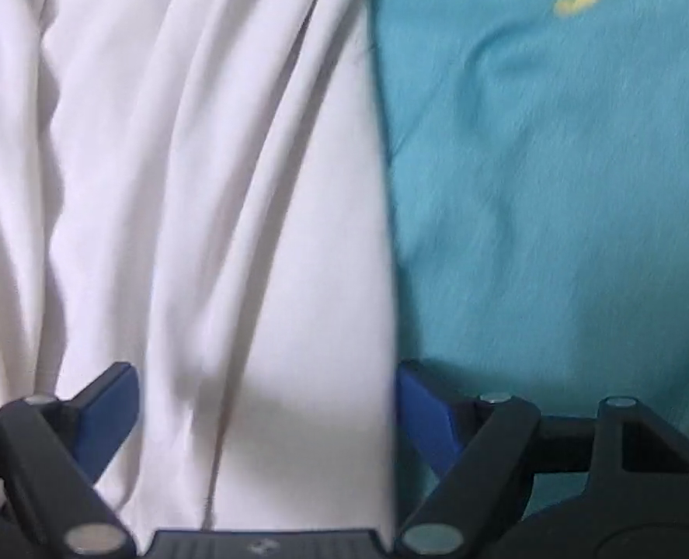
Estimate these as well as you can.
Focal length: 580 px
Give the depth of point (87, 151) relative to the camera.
8.2 in
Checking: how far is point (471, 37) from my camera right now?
7.0 in
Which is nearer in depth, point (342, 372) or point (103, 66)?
Point (342, 372)
